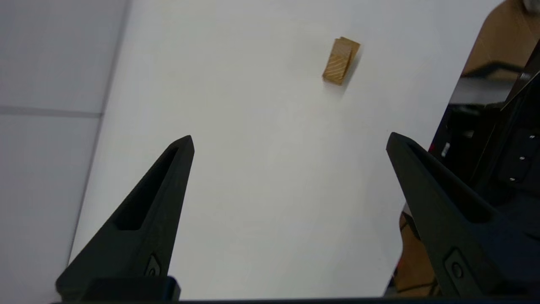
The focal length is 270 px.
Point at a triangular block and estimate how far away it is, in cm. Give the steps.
Position in the image: (340, 61)
Opposite edges: (330, 82), (348, 39)
Apparent span = √((348 - 330)² + (82 - 39)²) = 47 px
True span ≈ 6.2 cm
Depth = focal length × true span / apparent span = 270 × 6.2 / 47 = 35.6 cm
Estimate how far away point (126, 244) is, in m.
0.071
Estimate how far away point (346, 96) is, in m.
0.420
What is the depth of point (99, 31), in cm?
46.8
